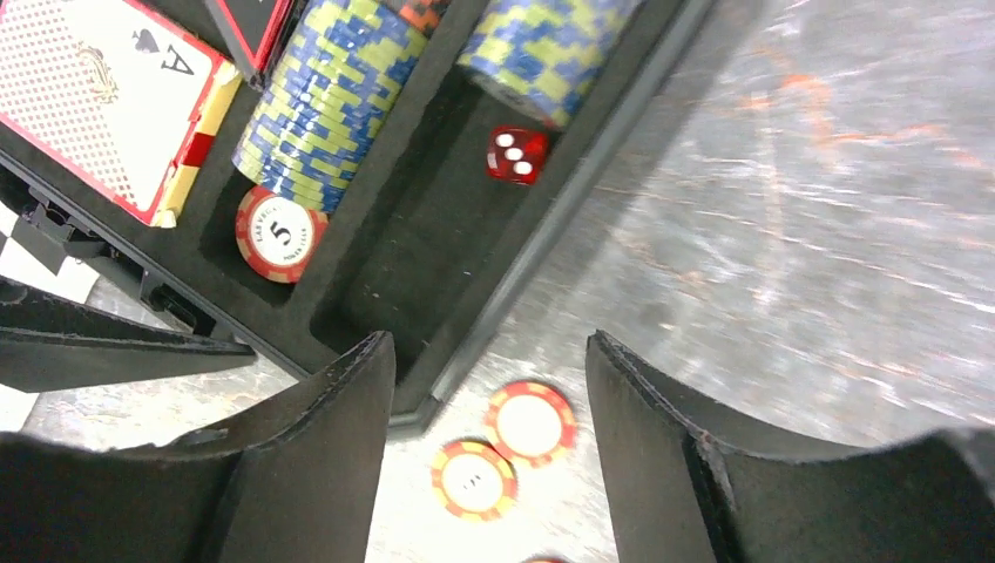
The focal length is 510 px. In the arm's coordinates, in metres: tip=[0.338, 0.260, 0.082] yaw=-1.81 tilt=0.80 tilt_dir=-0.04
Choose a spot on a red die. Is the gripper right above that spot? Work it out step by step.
Red die: at (520, 146)
Spot straight below the gripper: (503, 326)
Gap right in the picture ~ 0.005 m
Gap up in the picture ~ 0.060 m
Picture right, in the arm's axes = (cos(yaw), sin(yaw)) = (cos(-1.81), sin(-1.81)) = (-0.237, -0.972)
Picture up, in the arm's axes = (-sin(yaw), cos(yaw)) = (0.972, -0.237)
Move = gap right * picture right + gap up * picture up = 0.005 * (-0.237, -0.972) + 0.060 * (0.972, -0.237) = (0.057, -0.019) m
Goal = tip + move = (0.338, 0.260) + (0.057, -0.019) = (0.395, 0.241) m
Distance to move = sqrt(0.057**2 + (-0.019)**2) = 0.060 m
Lined up (within 0.02 m)? 0.060 >= 0.02, so no
